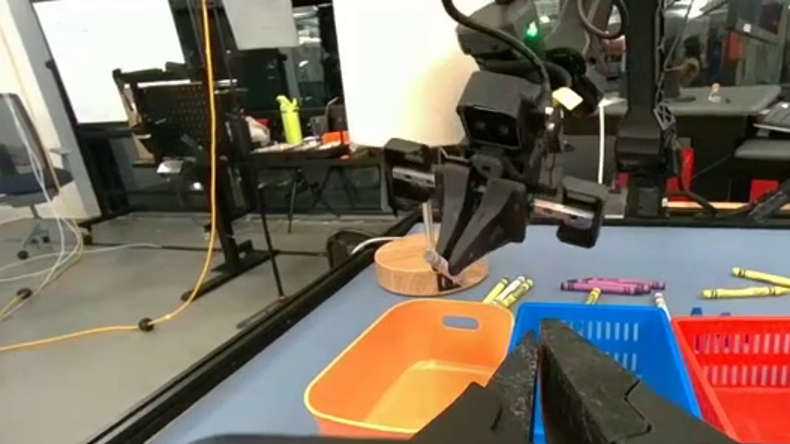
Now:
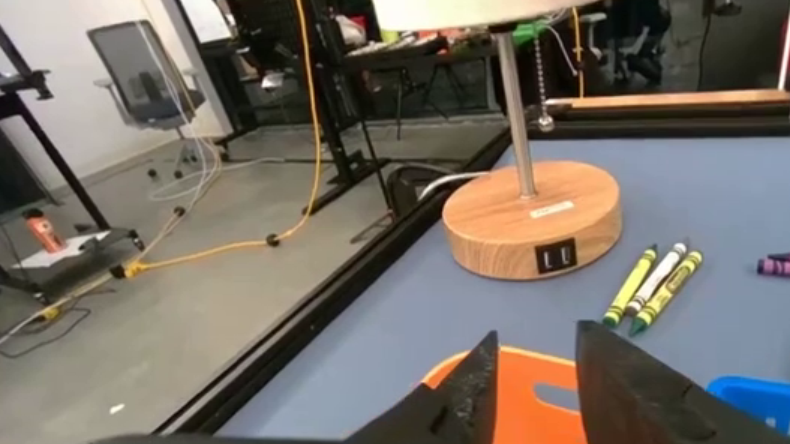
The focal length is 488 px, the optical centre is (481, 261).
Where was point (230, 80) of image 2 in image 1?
[104, 163]
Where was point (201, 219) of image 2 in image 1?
[52, 303]
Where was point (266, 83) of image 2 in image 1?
[162, 168]
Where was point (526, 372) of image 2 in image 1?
[439, 309]
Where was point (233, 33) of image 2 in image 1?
[134, 120]
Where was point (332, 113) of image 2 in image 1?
[225, 203]
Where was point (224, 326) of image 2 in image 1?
[80, 413]
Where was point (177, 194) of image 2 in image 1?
[20, 275]
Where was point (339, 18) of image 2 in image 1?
[248, 119]
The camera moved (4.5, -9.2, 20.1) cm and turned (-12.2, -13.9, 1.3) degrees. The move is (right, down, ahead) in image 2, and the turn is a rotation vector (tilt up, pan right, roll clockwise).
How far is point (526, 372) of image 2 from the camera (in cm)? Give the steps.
Match in image 1: (439, 309)
Lens distortion: small
Corrected for the turn = (439, 309) rotated by (12.2, 13.9, -1.3) degrees = (559, 204)
Shift in y = 204 - 372 = -168 px
Pixels from centre = 204 - 261 = -57 px
Depth = (focal length · move down - pixels from centre · move ahead) / shift = (488 · (-9.2) - (-57) · 20.1) / (-168) = (-4489.6 - (-1145.7)) / (-168) = -3343.9 / (-168) = 19.9 cm
